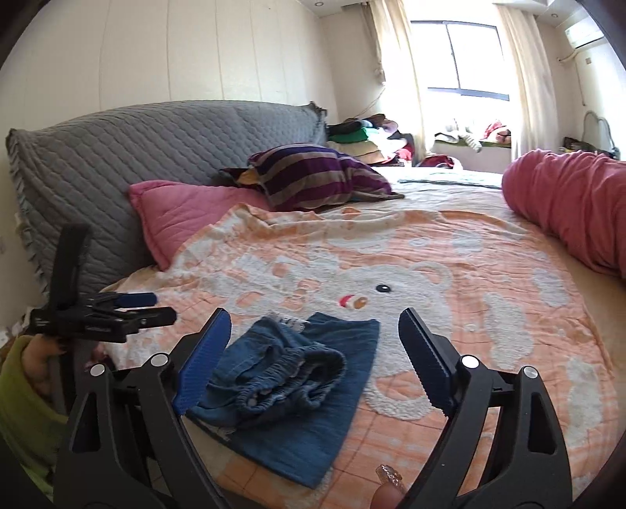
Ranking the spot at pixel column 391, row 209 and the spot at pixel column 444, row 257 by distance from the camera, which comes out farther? the spot at pixel column 391, row 209
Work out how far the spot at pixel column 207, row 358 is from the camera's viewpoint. roughly 0.087 m
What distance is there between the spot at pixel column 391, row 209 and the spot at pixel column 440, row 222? roughly 0.224 m
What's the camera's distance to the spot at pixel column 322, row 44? roughly 2.263 m
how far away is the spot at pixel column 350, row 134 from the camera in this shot roughly 1.865 m
